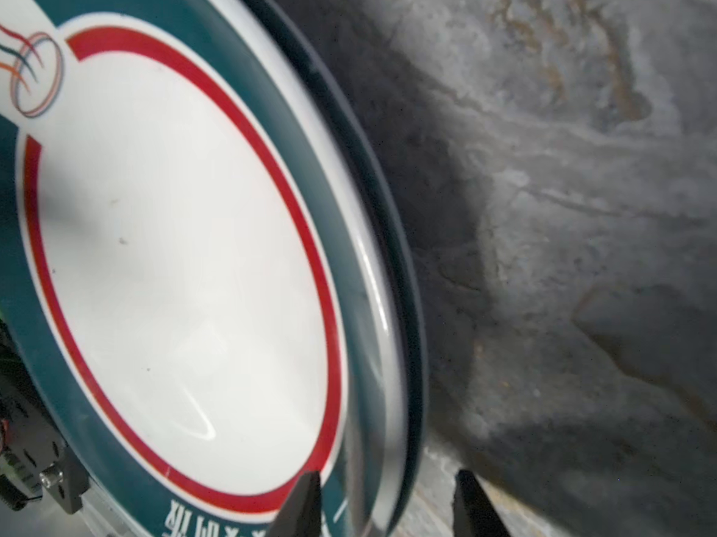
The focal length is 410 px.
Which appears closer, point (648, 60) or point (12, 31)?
point (648, 60)

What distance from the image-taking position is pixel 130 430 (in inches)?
6.63

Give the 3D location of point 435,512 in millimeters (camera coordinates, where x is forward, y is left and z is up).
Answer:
(113, -22, -63)

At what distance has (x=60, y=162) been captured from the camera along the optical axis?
142 mm

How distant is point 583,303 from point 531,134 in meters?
0.032

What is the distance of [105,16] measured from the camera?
4.00 inches

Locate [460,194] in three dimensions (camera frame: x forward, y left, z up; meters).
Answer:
(0.084, -0.021, 0.014)

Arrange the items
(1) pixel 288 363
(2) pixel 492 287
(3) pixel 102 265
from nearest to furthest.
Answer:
(2) pixel 492 287 < (1) pixel 288 363 < (3) pixel 102 265

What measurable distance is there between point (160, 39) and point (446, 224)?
7.5 centimetres

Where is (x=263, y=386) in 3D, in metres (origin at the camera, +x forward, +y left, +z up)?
(0.120, 0.027, -0.032)

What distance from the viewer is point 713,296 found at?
2.54 inches

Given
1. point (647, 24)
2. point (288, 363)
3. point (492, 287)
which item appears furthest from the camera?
point (288, 363)

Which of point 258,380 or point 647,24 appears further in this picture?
point 258,380

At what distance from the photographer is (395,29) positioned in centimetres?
8.2

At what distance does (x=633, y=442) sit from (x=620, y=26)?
0.072 meters

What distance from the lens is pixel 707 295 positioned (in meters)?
0.065

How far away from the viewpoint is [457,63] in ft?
0.252

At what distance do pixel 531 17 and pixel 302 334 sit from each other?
0.080 meters

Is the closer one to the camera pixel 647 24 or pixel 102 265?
pixel 647 24

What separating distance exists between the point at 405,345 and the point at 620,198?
1.78 inches

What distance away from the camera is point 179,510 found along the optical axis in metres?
0.157

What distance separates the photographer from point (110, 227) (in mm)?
140

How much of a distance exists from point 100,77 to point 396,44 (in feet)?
0.277
